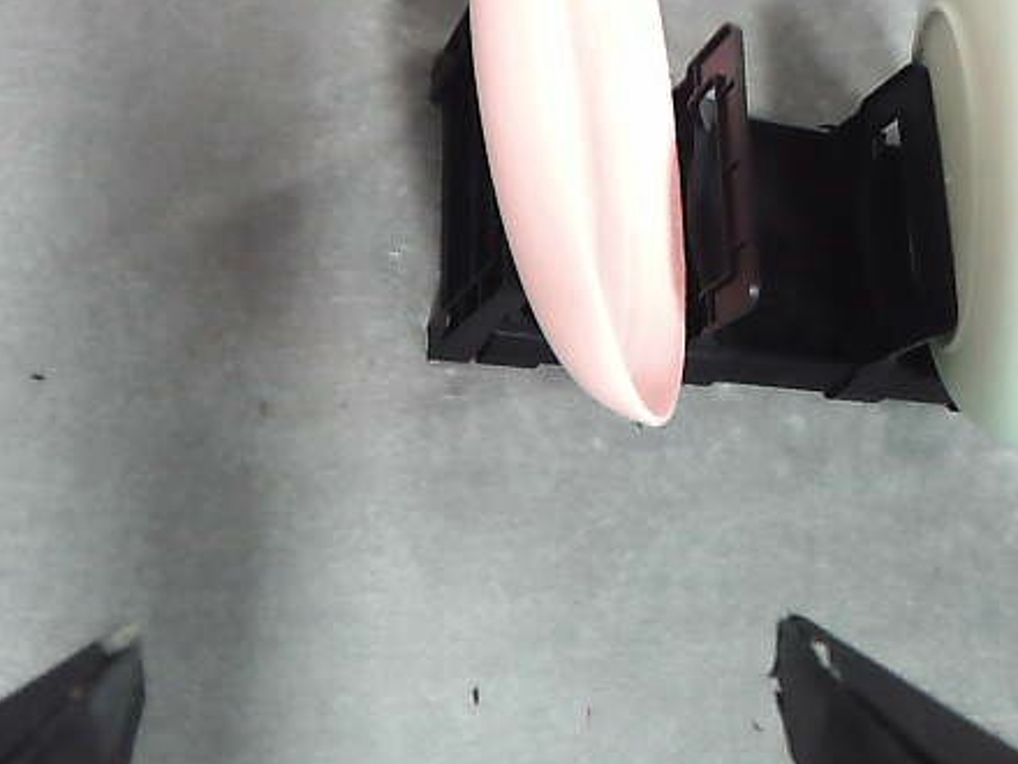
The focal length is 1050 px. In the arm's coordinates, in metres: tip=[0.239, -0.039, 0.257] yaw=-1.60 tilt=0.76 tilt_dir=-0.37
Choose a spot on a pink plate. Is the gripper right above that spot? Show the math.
Pink plate: pixel (565, 228)
Going straight down, the gripper lands at: (245, 739)
Offset right in the image ≈ 0.057 m
Offset up in the image ≈ 0.117 m
Image right, in the arm's axes = (cos(yaw), sin(yaw)) = (cos(-1.60), sin(-1.60)) = (-0.029, -1.000)
Image up, in the arm's axes = (-sin(yaw), cos(yaw)) = (1.000, -0.029)
Move = offset right × image right + offset up × image up = 0.057 × (-0.029, -1.000) + 0.117 × (1.000, -0.029) = (0.115, -0.060) m
New position = tip + move = (0.239, -0.039) + (0.115, -0.060) = (0.354, -0.099) m
Distance to move = √(0.115² + (-0.060)²) = 0.130 m
Lined up (within 0.02 m)? 0.130 ≥ 0.02, so no
